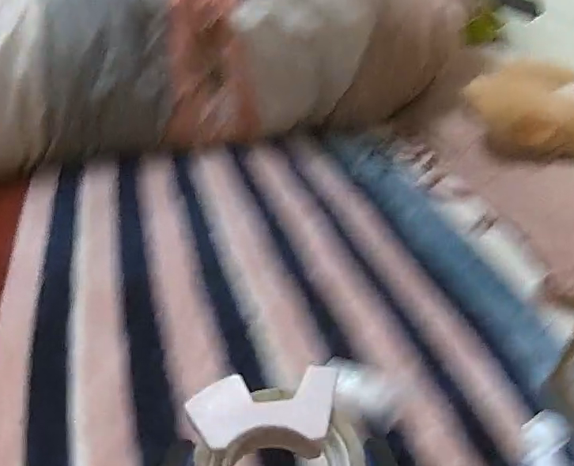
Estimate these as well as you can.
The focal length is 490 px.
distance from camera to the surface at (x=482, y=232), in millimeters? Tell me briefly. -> I'd say 519 mm.
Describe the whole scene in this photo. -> A blurry view looks down on a striped cloth in pink and navy, with a blue strip of fabric along its right side. A large bundle in white, grey and reddish-pink lies across the top, and a fuzzy tan object is at the upper right. A pale, notched gripper part shows at the bottom.
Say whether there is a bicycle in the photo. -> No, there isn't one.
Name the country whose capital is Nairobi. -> Nairobi is the capital of Kenya.
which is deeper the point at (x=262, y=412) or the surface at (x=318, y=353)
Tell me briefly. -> My answer is the surface at (x=318, y=353).
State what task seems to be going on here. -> A gripper is moving over a striped cloth, perhaps to handle fabric or something lying on it, though the exact task isn't clear.
